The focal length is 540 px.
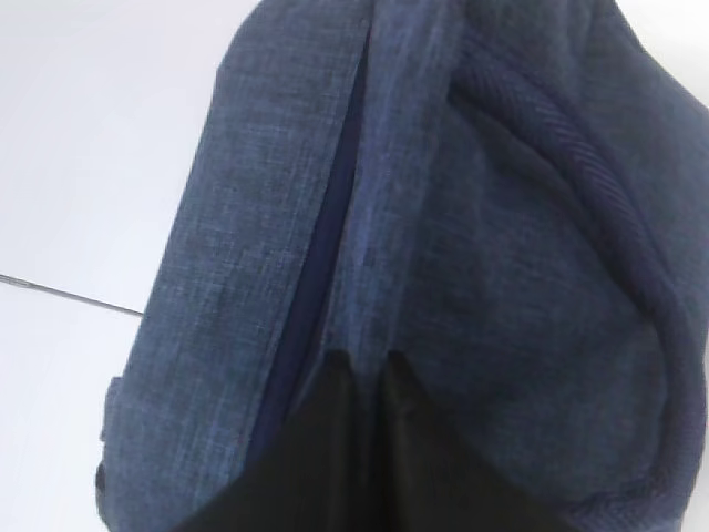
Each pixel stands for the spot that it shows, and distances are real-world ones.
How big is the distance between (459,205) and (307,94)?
0.041 m

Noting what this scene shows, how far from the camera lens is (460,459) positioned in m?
0.077

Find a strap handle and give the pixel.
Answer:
[587,200]

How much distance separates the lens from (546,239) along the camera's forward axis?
0.449 ft

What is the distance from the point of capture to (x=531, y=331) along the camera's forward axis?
0.428 feet

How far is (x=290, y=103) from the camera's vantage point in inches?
4.73

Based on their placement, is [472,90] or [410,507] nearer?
[410,507]

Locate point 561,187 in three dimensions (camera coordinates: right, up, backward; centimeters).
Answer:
(5.2, 1.5, -13.9)

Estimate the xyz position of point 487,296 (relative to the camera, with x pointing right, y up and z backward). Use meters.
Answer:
(0.030, -0.011, -0.123)

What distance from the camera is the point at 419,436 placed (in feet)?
0.272

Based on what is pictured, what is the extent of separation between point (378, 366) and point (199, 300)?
41 mm

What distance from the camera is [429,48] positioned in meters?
0.112

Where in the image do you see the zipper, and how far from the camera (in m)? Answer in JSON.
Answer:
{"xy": [322, 243], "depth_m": 0.112}

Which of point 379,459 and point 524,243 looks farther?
point 524,243

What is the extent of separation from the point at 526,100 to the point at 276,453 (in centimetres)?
9.5

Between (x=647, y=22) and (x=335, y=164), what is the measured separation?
0.266m

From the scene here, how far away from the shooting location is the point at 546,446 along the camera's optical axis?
127mm

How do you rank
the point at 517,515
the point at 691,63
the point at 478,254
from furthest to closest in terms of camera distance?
the point at 691,63 → the point at 478,254 → the point at 517,515

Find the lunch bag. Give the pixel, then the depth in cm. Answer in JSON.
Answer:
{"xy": [499, 243], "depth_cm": 12.8}

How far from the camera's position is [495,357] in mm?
124
